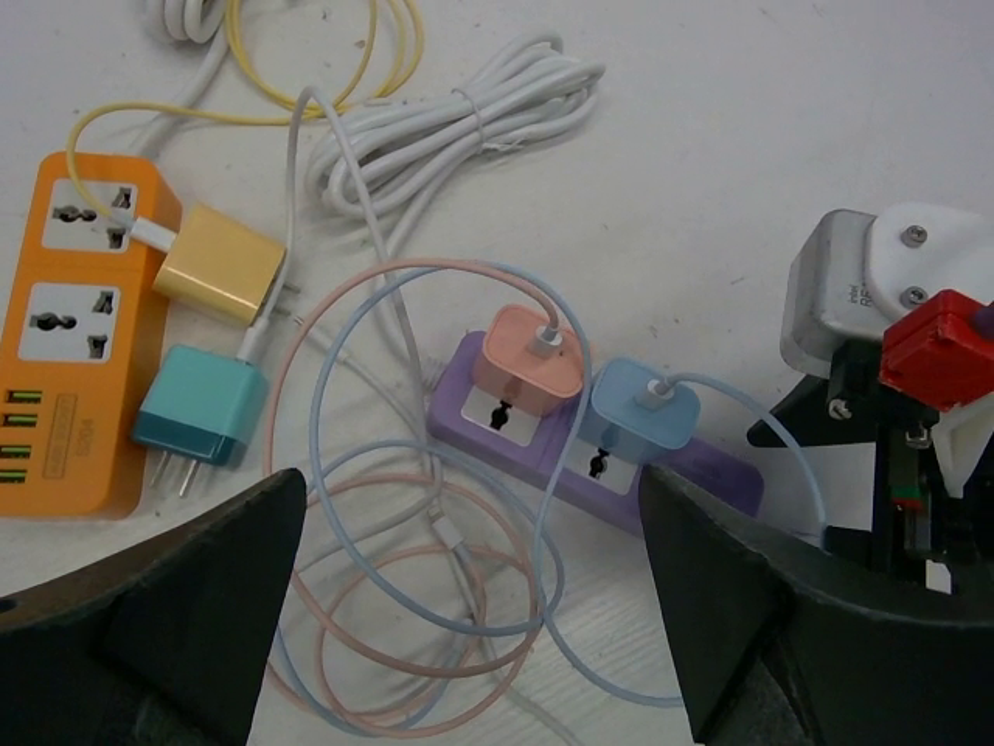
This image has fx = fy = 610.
Pulling a string tight with the yellow plug as the anchor and the purple power strip @ (733, 481) as the far end, which way does it stretch in the image, right or left?

right

Copying the photo's arrangement of the purple power strip @ (733, 481) and the orange power strip @ (81, 348) onto a shelf, which side would the orange power strip @ (81, 348) occupy, left or right?

left

Scanning this photo from bottom to top, which of the orange power strip @ (81, 348) or the purple power strip @ (733, 481) do you reach last?

the orange power strip

